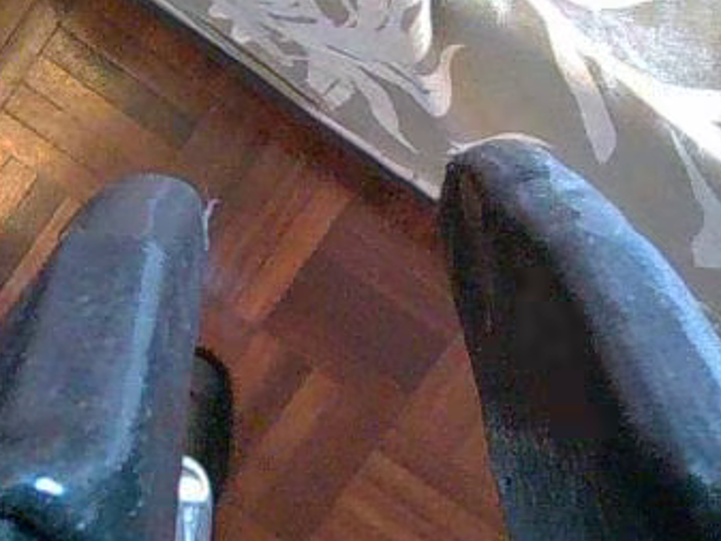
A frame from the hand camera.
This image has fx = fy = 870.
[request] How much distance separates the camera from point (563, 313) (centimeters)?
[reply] 7.0 cm
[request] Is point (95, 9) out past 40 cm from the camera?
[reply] yes
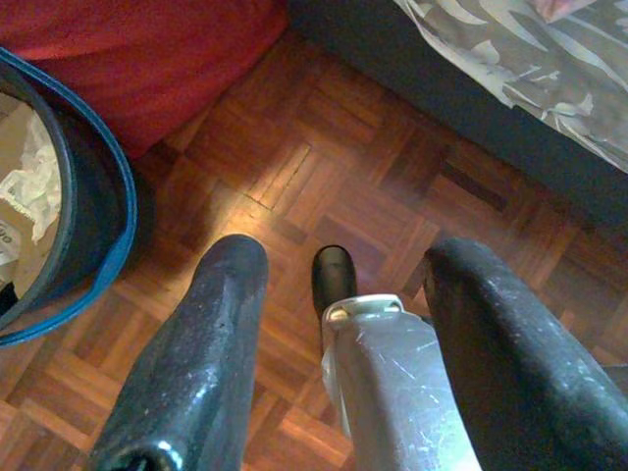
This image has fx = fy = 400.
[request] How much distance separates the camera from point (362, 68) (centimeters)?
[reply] 62.1 cm
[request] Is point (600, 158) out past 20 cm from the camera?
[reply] yes
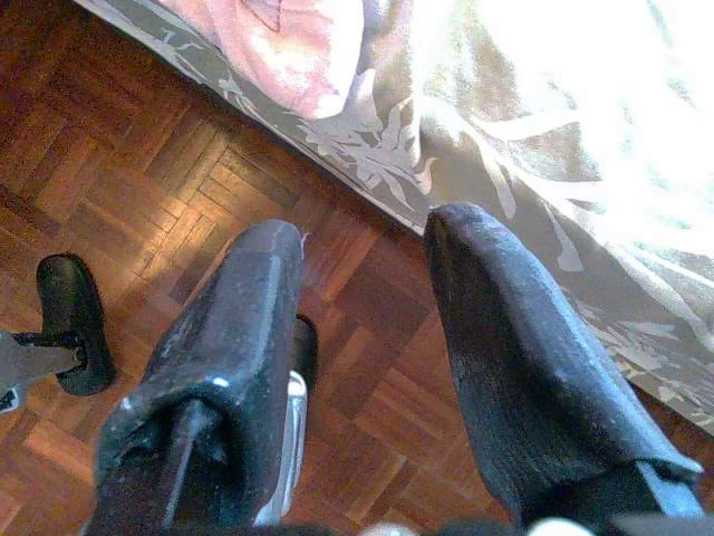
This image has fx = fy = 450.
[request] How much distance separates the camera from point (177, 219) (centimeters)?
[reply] 65.6 cm
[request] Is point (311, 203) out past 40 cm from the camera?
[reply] yes
